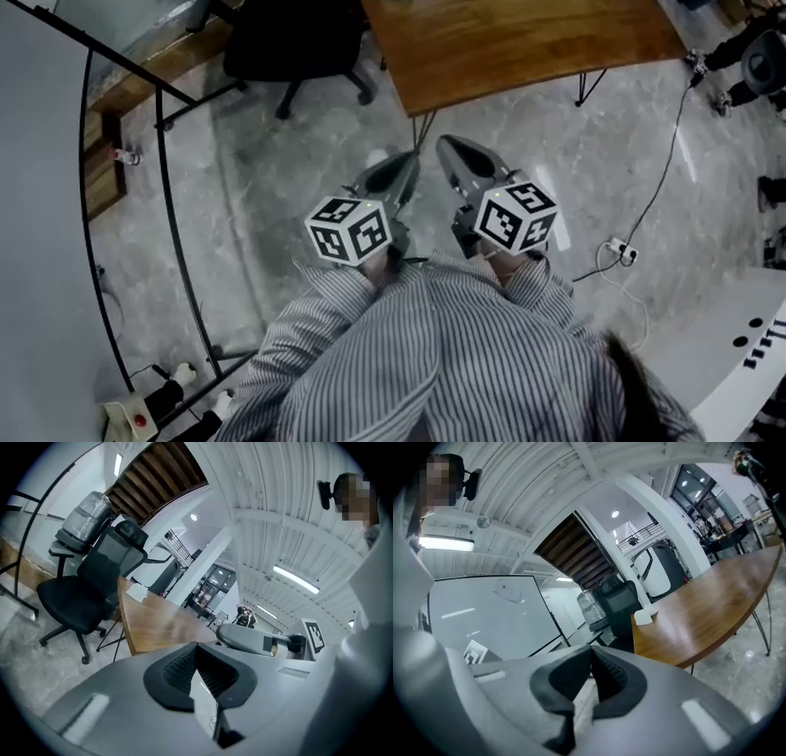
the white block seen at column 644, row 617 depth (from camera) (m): 0.46
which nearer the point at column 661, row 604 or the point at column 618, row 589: point at column 661, row 604
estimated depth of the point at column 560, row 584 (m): 4.26
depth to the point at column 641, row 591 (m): 1.25
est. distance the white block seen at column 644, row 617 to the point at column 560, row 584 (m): 4.21
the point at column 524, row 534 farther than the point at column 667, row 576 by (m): 0.26
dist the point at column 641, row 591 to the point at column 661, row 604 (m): 0.75
